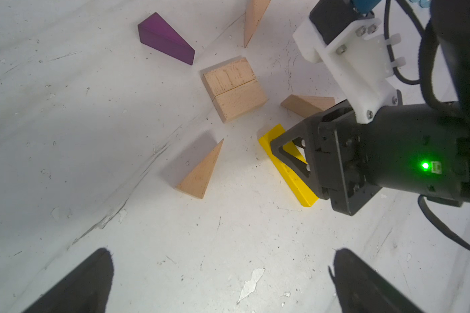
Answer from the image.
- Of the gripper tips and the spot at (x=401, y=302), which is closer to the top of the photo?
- the gripper tips
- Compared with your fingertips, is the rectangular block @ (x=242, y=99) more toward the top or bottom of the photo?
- top
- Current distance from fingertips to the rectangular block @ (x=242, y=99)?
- 0.185 meters
